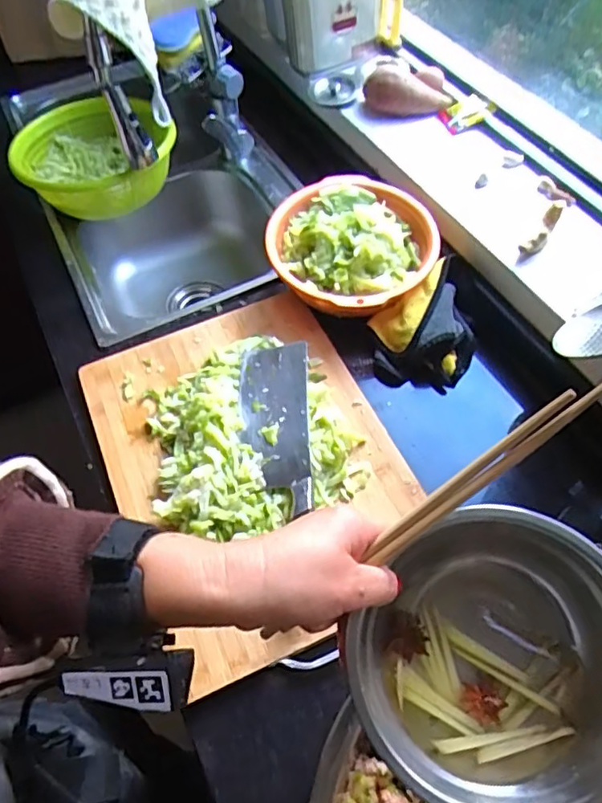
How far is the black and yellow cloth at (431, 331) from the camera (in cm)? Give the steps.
Edge pixels: (443, 257), (442, 391)
Actual size ≈ 17.1 cm
Apparent size = √((443 - 442)² + (391 - 257)²) = 134 px
Focal length ≈ 570 px
Distance from the camera = focal length · actual size / apparent size = 570 · 17.1 / 134 = 72.7 cm
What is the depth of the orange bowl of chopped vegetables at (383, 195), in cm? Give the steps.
Edge pixels: (264, 246), (441, 246)
Actual size ≈ 23.8 cm
Apparent size = 441 - 264 = 177 px
Distance from the camera = focal length · actual size / apparent size = 570 · 23.8 / 177 = 76.6 cm
